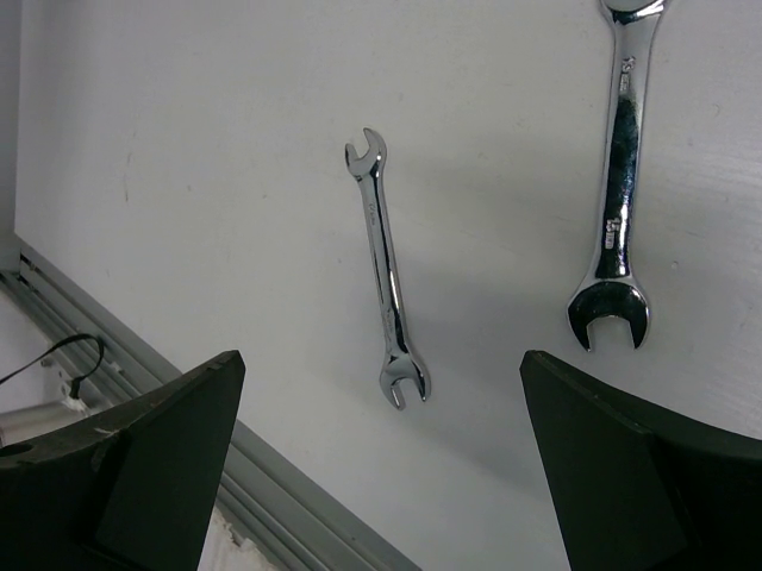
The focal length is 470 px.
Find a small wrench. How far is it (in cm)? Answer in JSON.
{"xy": [383, 268], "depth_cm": 25.5}
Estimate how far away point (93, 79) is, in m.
0.430
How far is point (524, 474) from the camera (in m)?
0.219
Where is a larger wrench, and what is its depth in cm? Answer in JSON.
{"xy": [618, 179], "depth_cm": 18.5}
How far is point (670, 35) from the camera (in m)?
0.174
